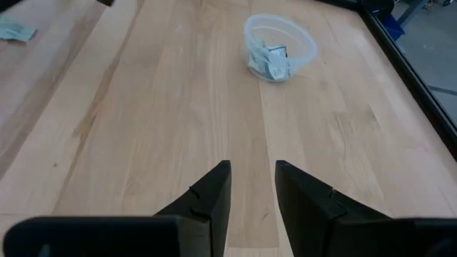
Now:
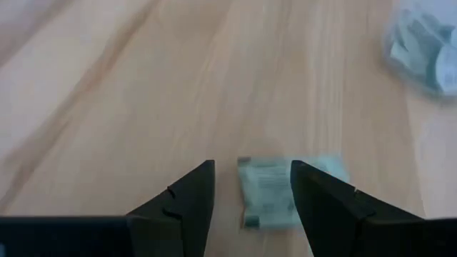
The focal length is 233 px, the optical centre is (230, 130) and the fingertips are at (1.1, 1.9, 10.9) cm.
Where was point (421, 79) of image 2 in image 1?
[264, 75]
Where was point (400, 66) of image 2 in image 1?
[254, 70]
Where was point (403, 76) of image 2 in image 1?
[256, 74]
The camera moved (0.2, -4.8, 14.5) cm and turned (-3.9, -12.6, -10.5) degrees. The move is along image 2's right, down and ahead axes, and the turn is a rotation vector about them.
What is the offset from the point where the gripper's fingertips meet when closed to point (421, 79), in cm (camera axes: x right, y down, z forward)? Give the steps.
Same point in image 1: (264, 75)
Lens distortion: small
With the camera's turn undone = (264, 75) rotated by (3.9, 12.6, 10.5) degrees = (332, 67)
Disparity in x = 332 - 421 = -89 px
Pixels from centre = 332 - 230 = 102 px
Depth = (focal length * move right - pixels from centre * move ahead) / disparity = (233 * 0.2 - 102 * 14.5) / (-89) = (46.6 - 1479) / (-89) = -1432.4 / (-89) = 16.1 cm
Right of the camera ~ 13.4 cm
Down from the camera ~ -3.5 cm
Offset = (right, down, depth) - fingertips = (13.4, -3.5, 16.1) - (1.1, 1.9, 10.9) = (12.3, -5.4, 5.2) cm
Would the fingertips close on that exact spot? no
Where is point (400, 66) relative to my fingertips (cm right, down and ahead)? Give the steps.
Same point in image 1: (254, 70)
Lens distortion: small
With the camera's turn undone = (254, 70) rotated by (3.9, 12.6, 10.5) degrees = (322, 60)
Disparity in x = 322 - 400 = -78 px
Pixels from centre = 322 - 230 = 92 px
Depth = (focal length * move right - pixels from centre * move ahead) / disparity = (233 * 0.2 - 92 * 14.5) / (-78) = (46.6 - 1334) / (-78) = -1287.4 / (-78) = 16.5 cm
Right of the camera ~ 12.2 cm
Down from the camera ~ -4.6 cm
Offset = (right, down, depth) - fingertips = (12.2, -4.6, 16.5) - (1.1, 1.9, 10.9) = (11.1, -6.5, 5.6) cm
Would the fingertips close on that exact spot? no
